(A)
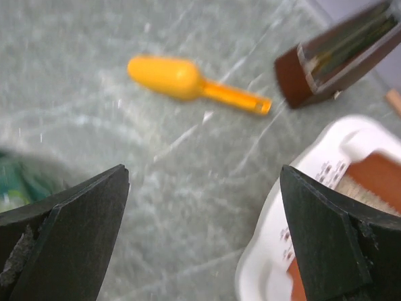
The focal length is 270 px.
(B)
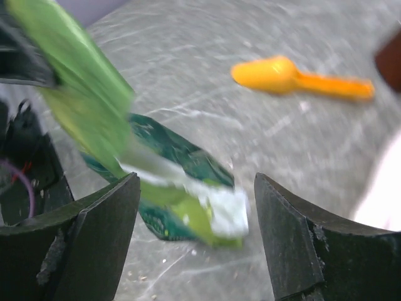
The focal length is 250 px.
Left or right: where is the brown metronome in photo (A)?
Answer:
Right
